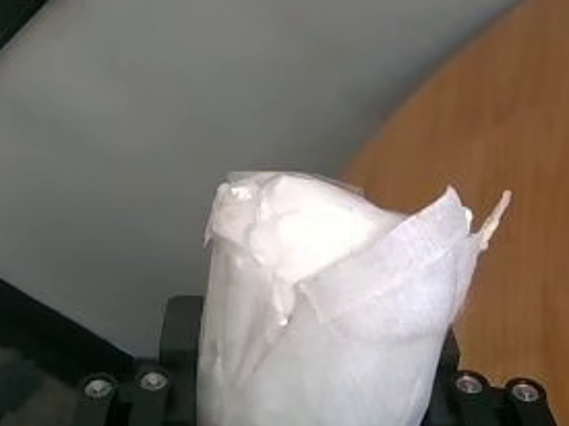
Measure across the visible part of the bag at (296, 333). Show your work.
True size ≈ 4.0 cm
Endpoints: (202, 328), (441, 343)
Size in the image = √((441 − 202)² + (343 − 328)²) = 239 px
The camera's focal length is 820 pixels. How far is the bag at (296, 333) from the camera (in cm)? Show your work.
Distance from the camera = focal length × true size ÷ size in the image = 820 × 4.0 ÷ 239 = 13.7 cm
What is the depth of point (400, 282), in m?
0.127
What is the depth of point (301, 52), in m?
0.784
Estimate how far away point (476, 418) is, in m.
0.135
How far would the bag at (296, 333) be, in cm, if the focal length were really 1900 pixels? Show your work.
Distance from the camera = focal length × true size ÷ size in the image = 1900 × 4.0 ÷ 239 = 31.8 cm
